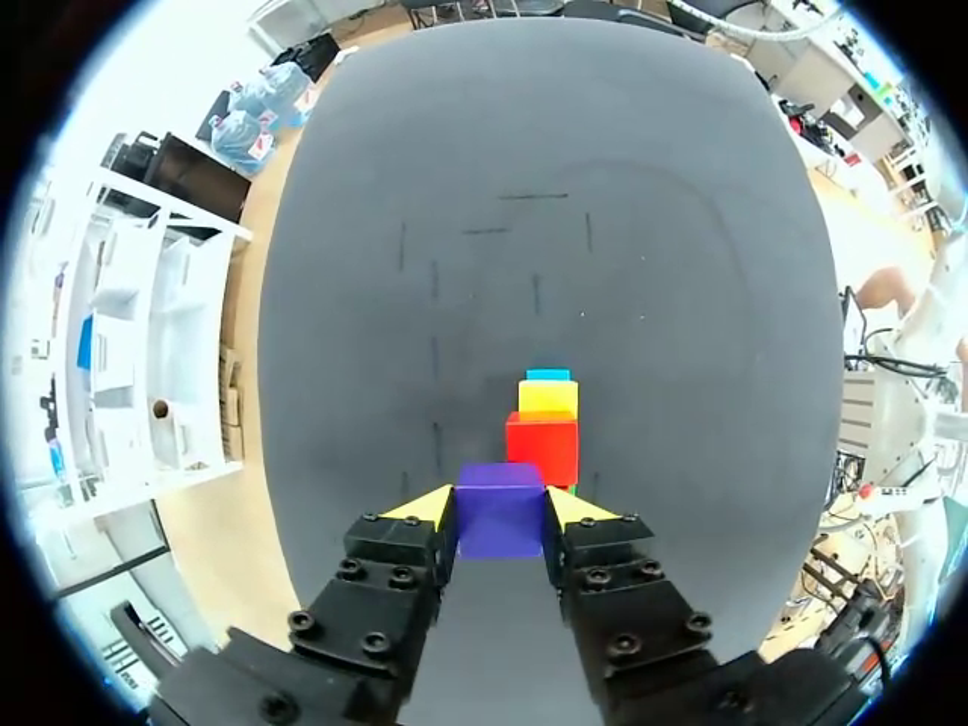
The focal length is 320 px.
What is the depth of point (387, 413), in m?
0.262
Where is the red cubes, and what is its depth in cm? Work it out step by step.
Position in the image: (542, 446)
Edges: (507, 449), (578, 449)
Span in the image = 578 − 507 = 71 px
Real span ≈ 3.0 cm
Depth = focal length × real span ÷ span in the image = 320 × 3.0 ÷ 71 = 13.5 cm
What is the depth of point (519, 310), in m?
0.249
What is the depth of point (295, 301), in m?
0.273
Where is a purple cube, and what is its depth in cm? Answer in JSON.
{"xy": [499, 511], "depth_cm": 10.3}
